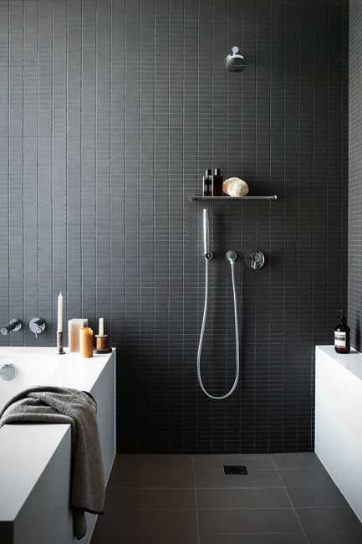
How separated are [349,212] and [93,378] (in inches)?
71.4

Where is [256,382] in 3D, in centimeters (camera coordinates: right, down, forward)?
(45, 67, 348)

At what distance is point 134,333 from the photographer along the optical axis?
3459 mm

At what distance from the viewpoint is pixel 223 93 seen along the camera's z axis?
3424mm

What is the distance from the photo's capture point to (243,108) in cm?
343

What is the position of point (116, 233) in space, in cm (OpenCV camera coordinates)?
(-38, -23, 342)

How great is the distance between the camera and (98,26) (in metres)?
3.38

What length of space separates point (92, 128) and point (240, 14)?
1.10 meters

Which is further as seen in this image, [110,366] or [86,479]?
[110,366]

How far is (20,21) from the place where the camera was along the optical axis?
3.38 meters

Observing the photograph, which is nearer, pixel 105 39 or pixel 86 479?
pixel 86 479

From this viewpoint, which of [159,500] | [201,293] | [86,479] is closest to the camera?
[86,479]

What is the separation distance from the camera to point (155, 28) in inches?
133

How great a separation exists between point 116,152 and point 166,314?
1.00m

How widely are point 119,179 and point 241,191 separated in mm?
724

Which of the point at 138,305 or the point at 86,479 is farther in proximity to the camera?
the point at 138,305

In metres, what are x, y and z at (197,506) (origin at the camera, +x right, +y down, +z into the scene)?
(0.08, 1.16, 2.87)

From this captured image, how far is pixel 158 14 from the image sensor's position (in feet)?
11.1

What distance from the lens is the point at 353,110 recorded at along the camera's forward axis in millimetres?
3359

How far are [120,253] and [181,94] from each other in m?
1.00

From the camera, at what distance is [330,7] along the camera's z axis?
134 inches

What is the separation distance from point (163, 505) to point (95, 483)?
0.88 m

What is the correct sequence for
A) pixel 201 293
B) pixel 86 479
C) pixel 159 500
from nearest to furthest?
pixel 86 479 → pixel 159 500 → pixel 201 293
